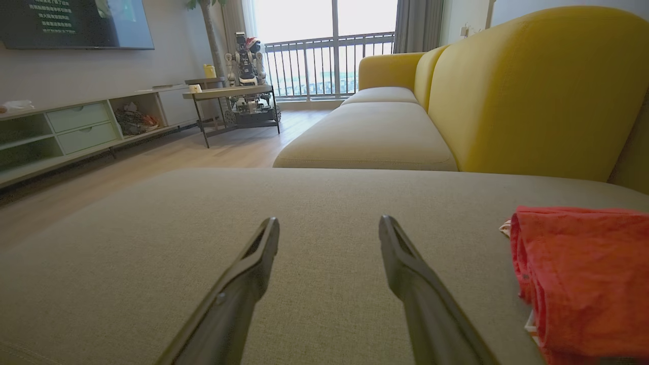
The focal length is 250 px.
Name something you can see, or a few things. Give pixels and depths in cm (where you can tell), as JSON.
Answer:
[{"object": "garment", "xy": [582, 273], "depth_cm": 19.2}, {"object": "low table", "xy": [227, 96]}]

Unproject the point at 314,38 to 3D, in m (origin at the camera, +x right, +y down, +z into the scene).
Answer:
(-0.134, -1.968, 3.463)

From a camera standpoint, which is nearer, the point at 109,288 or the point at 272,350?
the point at 272,350

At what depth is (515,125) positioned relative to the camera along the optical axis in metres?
0.557

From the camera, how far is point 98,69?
7.004 ft

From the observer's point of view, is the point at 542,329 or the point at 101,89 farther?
the point at 101,89

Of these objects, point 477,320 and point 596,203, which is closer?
point 477,320

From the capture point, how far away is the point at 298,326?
227 millimetres

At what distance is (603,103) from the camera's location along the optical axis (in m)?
0.480

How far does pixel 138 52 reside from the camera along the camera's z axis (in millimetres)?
2465

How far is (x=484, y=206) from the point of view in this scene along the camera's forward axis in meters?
0.362

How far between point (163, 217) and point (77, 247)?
11.8cm

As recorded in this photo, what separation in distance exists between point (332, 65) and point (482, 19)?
7.521 feet

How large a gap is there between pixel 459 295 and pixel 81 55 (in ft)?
9.906

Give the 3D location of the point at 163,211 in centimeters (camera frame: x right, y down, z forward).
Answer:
(-27.0, 5.1, 42.1)

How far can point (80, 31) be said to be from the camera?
6.325 ft

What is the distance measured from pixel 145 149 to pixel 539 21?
9.095ft

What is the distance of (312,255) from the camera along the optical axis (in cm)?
29.6
